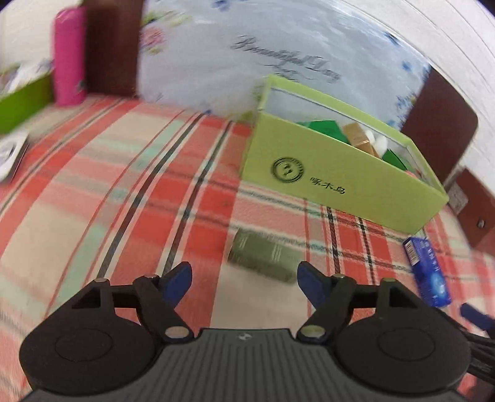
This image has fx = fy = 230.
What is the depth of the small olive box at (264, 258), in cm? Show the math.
Real size: about 2.9 cm
Edge pixels: (259, 273), (272, 241)
Size in the image = sqrt((272 - 259)^2 + (273 - 241)^2) = 35 px
Depth = focal length * real size / size in the image = 230 * 2.9 / 35 = 19.1 cm
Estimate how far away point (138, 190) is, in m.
0.212
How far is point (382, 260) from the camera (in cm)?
23.4
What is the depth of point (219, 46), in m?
0.286
